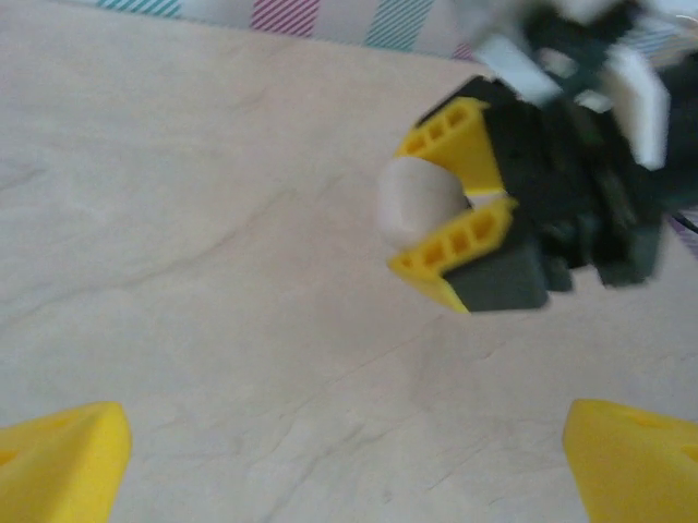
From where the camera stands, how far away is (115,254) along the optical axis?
0.317 meters

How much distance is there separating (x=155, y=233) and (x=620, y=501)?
1.099 feet

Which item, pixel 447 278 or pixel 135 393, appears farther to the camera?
pixel 135 393

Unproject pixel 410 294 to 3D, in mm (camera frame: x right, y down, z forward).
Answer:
(62, 29, 393)

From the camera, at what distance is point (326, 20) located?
0.588 meters

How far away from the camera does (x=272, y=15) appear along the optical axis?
55.6 cm

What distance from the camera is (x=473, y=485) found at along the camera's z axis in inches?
12.38

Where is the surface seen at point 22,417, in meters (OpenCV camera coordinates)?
(-0.184, 0.089, 0.244)

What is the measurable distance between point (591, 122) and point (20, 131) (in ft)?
1.337

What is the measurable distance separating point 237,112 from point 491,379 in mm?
362

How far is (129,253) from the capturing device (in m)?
0.321

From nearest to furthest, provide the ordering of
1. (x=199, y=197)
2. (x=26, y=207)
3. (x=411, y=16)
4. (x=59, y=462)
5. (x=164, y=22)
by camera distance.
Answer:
(x=59, y=462), (x=26, y=207), (x=199, y=197), (x=164, y=22), (x=411, y=16)

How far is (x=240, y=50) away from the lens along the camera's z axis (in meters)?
0.511

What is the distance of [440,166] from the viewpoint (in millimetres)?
197

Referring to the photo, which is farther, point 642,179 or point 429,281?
point 429,281

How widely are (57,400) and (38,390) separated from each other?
1.2 cm

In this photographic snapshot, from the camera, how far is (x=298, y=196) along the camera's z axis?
412mm

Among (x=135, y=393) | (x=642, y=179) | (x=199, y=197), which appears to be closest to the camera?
(x=642, y=179)

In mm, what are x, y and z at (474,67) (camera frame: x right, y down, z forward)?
(221, -328, 710)

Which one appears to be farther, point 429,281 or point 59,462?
point 429,281

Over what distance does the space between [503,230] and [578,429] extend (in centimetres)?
8.3

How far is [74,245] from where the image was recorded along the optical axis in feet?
1.017

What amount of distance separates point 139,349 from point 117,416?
21.3 centimetres
